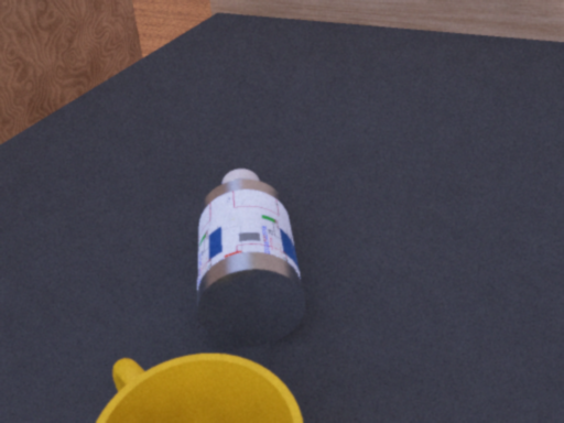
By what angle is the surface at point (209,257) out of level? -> Roughly 45 degrees.
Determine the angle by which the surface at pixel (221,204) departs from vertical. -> Roughly 65 degrees.
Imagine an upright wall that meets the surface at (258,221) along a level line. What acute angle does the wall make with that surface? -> Roughly 73 degrees.
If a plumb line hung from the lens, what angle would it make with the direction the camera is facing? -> Roughly 55 degrees.
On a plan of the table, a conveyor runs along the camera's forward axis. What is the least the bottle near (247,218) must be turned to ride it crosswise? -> Roughly 84 degrees.
